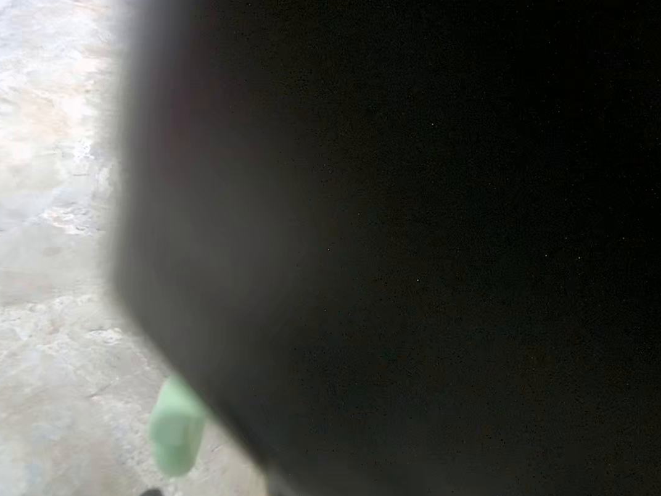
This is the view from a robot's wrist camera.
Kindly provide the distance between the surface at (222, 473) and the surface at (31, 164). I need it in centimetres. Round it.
Looks like 21 cm.
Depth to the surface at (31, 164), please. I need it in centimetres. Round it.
The camera is 26 cm from the surface at (31, 164).
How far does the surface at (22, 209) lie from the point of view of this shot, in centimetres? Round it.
It's 24 cm away.
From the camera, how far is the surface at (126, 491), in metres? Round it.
0.15 m or so.
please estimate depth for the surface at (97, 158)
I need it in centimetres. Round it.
Its depth is about 27 cm.
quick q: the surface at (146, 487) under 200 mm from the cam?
yes
